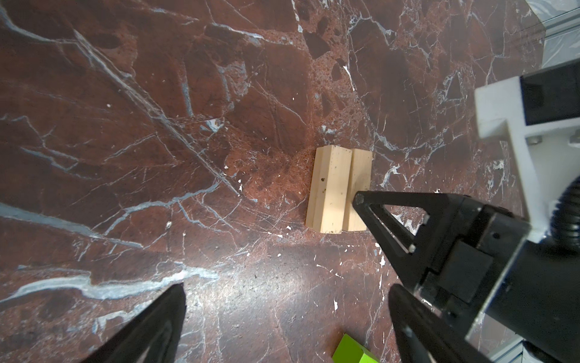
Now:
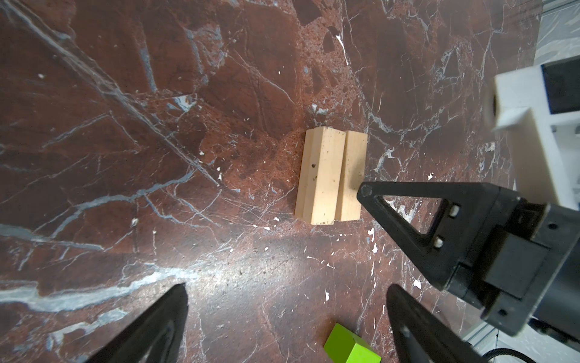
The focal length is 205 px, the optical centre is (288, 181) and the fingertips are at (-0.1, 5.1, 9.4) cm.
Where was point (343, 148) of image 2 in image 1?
[349, 164]
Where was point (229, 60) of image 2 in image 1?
[251, 89]
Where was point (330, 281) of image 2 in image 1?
[338, 290]
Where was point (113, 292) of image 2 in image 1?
[147, 286]
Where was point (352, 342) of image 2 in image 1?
[360, 352]
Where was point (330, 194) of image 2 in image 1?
[338, 206]
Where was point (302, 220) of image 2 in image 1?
[312, 229]
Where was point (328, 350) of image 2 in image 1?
[336, 360]
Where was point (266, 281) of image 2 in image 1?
[278, 286]
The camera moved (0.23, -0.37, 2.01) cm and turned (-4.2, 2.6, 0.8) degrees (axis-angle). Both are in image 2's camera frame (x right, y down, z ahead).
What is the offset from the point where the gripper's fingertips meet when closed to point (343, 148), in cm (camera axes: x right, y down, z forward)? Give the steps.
In image 1: (349, 164)
Lens distortion: small
With the camera's turn undone = (349, 164) rotated by (4.2, -2.6, -0.8) degrees = (339, 148)
Disparity in x = 339 - 343 = -4 px, too small to triangulate
Depth ≈ 17.5 cm
Right of the camera ≈ 4.6 cm
Down from the camera ≈ -2.6 cm
From the fingertips = (right, down, depth) - fingertips = (4.6, -2.6, 17.5) - (-0.1, 5.1, 9.4) = (4.7, -7.7, 8.1) cm
Would closing now pinch that exact spot? no
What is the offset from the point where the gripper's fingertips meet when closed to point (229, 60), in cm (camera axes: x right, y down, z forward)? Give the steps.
In image 1: (251, 89)
Lens distortion: small
With the camera's turn undone = (251, 89) rotated by (4.2, -2.6, -0.8) degrees = (238, 70)
Disparity in y = 70 - 60 = 10 px
Pixels from centre = 70 - 181 = -111 px
Depth = (focal length · move down - pixels from centre · move ahead) / disparity = (205 · (-0.37) - (-111) · 2.01) / 10 = (-75.85 - (-223.11)) / 10 = 147.26 / 10 = 14.7 cm
Right of the camera ≈ -4.3 cm
Down from the camera ≈ -8.1 cm
From the fingertips = (right, down, depth) - fingertips = (-4.3, -8.1, 14.7) - (-0.1, 5.1, 9.4) = (-4.2, -13.2, 5.3) cm
Would closing now pinch that exact spot? no
